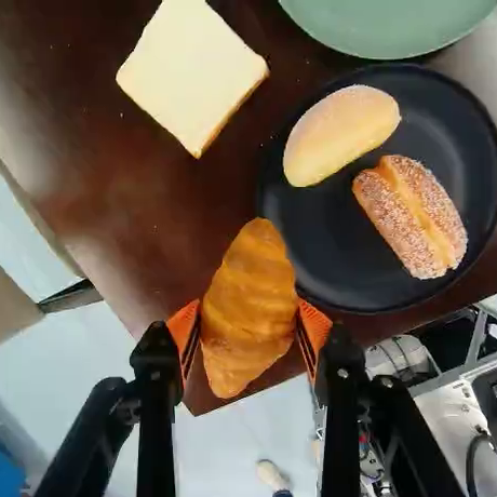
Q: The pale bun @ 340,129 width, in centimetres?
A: roughly 5.8 cm
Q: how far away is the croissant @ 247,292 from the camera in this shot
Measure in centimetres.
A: roughly 15.8 cm
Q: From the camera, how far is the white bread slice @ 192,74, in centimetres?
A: roughly 25.2 cm
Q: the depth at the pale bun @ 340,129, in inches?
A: roughly 8.7 in
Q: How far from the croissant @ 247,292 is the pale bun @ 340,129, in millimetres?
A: roughly 168 mm
